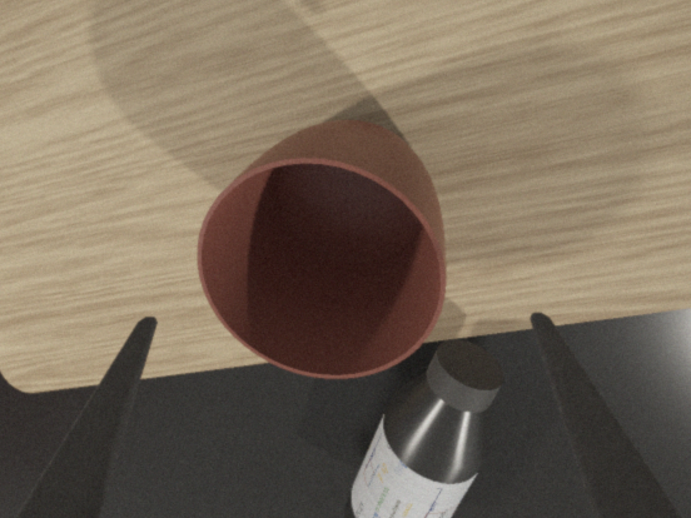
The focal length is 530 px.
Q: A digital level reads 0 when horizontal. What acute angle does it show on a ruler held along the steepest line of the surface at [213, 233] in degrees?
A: 90 degrees
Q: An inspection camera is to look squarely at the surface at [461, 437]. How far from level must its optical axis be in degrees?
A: 60 degrees
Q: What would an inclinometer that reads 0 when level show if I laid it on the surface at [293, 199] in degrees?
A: 0 degrees
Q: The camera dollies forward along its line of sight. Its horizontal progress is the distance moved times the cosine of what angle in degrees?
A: 59 degrees
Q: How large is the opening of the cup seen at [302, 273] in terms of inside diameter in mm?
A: 76 mm
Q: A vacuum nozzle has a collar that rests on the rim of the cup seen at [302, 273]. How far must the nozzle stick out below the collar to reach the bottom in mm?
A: 68 mm
